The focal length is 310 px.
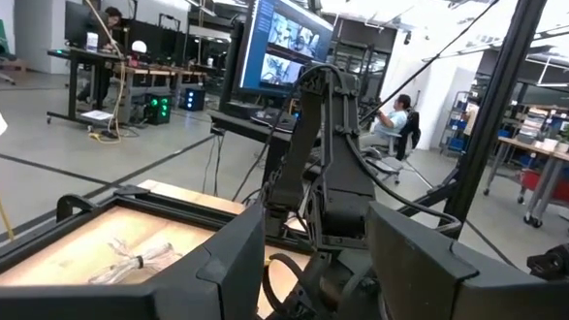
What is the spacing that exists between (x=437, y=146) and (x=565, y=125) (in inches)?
78.26

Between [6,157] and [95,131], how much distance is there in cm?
114.6

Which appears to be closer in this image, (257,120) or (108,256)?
(108,256)

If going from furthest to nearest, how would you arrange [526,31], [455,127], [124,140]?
1. [455,127]
2. [124,140]
3. [526,31]

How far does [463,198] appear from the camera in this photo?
2.027 ft

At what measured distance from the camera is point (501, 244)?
320.5 centimetres

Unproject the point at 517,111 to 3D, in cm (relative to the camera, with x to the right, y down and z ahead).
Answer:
(400.8, -84.5, 536.4)

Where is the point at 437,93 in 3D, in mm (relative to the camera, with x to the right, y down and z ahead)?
(2761, -1199, 5637)

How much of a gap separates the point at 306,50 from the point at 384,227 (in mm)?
1560

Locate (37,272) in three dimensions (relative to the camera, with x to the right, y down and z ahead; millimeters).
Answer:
(-377, 172, 473)

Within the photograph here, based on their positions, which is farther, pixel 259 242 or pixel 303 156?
pixel 303 156

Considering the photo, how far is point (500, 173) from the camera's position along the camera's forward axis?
550.3 cm

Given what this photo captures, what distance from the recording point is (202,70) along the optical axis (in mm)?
5856

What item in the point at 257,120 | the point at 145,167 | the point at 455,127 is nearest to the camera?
the point at 257,120

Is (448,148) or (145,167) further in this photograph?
(448,148)

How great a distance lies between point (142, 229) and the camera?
0.642m

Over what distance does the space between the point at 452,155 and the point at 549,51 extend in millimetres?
2186

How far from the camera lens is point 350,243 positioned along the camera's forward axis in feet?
1.039

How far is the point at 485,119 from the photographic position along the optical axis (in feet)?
1.929

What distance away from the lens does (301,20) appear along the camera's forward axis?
1438 millimetres

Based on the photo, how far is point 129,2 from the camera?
5.012m

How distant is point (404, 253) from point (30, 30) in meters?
7.288

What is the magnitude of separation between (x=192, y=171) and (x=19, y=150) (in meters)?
1.604
